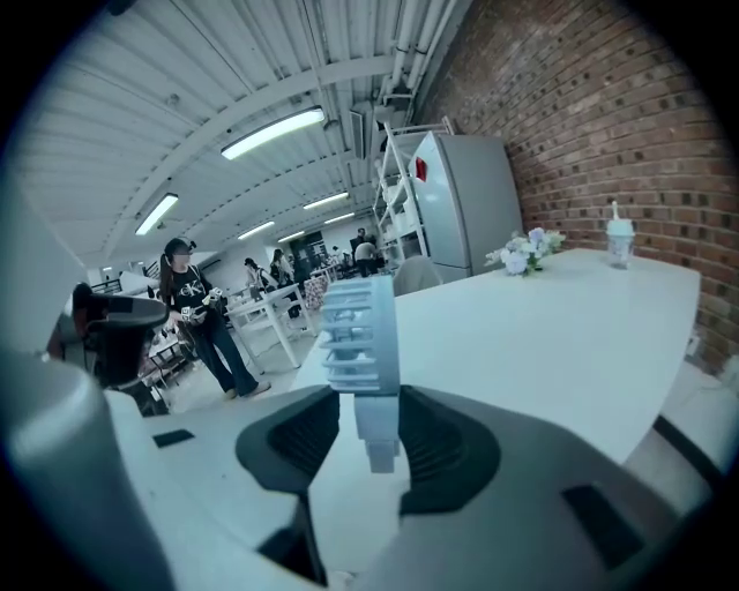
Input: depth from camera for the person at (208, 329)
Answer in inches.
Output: About 52.0 inches.
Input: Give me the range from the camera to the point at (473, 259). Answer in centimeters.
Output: That's 96.8 centimeters.
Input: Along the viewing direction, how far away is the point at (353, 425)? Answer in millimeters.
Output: 190 millimeters, roughly.
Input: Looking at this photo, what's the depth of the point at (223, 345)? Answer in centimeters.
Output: I'd say 136.7 centimeters.
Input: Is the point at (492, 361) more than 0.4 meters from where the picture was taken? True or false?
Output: False.
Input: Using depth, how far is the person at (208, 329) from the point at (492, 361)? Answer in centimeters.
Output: Around 207.8 centimeters.
